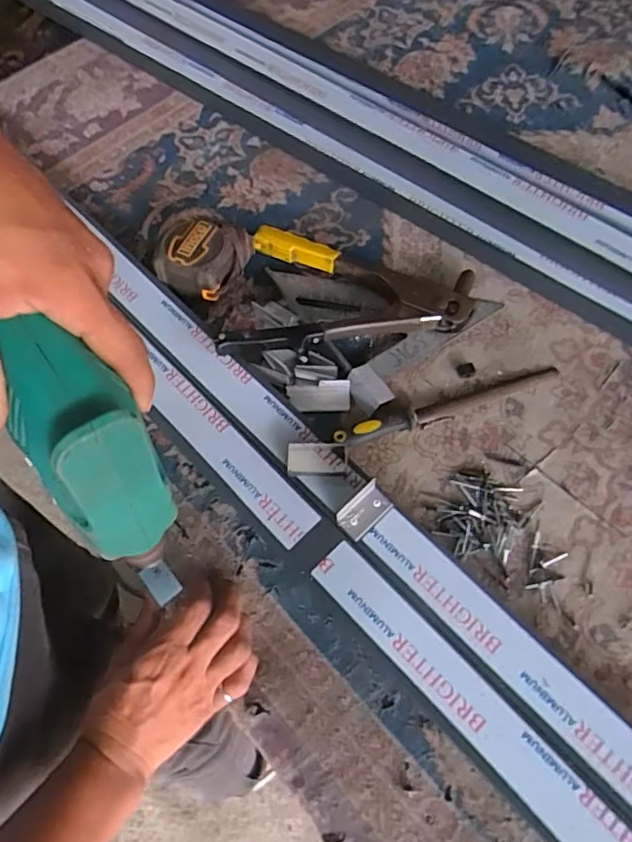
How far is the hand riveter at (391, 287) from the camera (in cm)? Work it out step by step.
Edge pixels: (221, 337), (464, 325)
True size across the view: about 24.5 cm
Size in the image = sqrt((464 - 221)^2 + (337 - 325)^2) = 243 px
Focal length: about 560 px
Depth = focal length * true size / size in the image = 560 * 24.5 / 243 = 56.5 cm
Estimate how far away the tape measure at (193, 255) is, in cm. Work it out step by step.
Edge pixels: (193, 210), (193, 299)
True size across the view: about 9.2 cm
Size in the image = 299 - 210 = 89 px
Depth = focal length * true size / size in the image = 560 * 9.2 / 89 = 57.9 cm
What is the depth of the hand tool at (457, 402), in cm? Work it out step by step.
Edge pixels: (335, 431), (556, 375)
True size across the view: about 21.5 cm
Size in the image = sqrt((556 - 335)^2 + (431 - 375)^2) = 228 px
Depth = focal length * true size / size in the image = 560 * 21.5 / 228 = 52.8 cm
